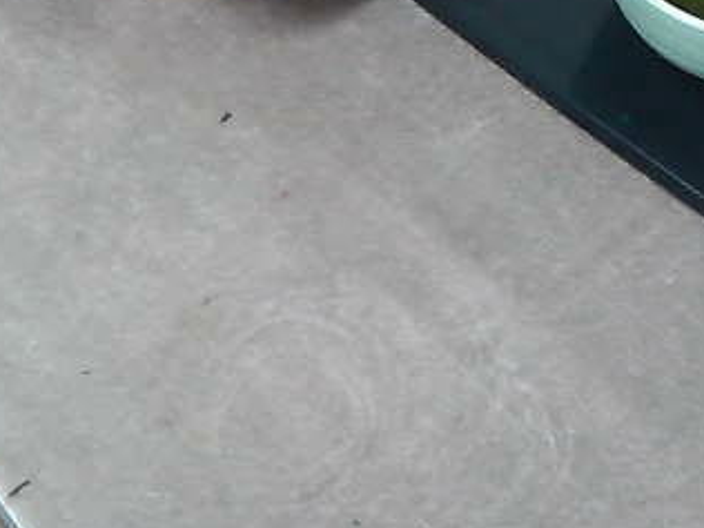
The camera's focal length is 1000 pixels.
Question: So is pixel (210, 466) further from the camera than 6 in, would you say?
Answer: Yep.

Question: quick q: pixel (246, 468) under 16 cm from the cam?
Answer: Nope.

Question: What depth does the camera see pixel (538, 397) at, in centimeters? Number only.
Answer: 32.3

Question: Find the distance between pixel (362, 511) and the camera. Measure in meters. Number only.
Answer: 0.315

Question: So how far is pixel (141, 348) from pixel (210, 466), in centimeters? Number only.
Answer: 5.2

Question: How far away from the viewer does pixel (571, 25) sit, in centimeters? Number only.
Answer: 38.0

